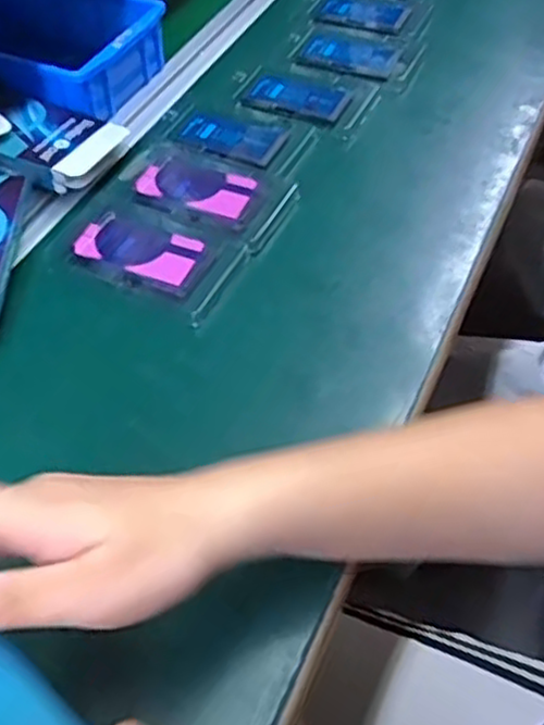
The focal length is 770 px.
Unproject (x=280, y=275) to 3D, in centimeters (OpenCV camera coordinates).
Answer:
(0.5, -5.9, 51.3)

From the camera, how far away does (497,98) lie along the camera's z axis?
621 mm

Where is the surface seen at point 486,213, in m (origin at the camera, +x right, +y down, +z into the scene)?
(0.152, -0.106, 0.539)

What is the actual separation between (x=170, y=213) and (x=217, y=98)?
0.476 ft

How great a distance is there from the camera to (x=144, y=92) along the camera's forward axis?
26.09 inches

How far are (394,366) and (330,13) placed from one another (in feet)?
1.39

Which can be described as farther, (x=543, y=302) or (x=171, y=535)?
(x=543, y=302)

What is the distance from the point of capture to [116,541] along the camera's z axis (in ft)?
0.98

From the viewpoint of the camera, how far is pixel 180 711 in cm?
34.8

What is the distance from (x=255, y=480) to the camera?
0.33m

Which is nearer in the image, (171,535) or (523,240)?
(171,535)

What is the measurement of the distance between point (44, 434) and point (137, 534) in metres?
0.18

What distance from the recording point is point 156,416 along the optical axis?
454 mm

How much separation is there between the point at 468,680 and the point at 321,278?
0.29 meters

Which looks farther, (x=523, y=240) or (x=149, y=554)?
(x=523, y=240)

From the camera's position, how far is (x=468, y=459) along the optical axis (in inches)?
14.13

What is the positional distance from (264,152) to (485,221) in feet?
0.57

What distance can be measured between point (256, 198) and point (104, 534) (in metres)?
0.32

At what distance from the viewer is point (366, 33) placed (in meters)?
0.69

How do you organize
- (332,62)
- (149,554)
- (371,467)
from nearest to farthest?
(149,554), (371,467), (332,62)

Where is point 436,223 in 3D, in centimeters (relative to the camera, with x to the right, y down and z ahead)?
(11.8, -10.0, 54.4)

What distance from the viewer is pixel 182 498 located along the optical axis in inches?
12.58

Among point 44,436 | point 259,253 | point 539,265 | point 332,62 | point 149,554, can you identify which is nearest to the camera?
point 149,554
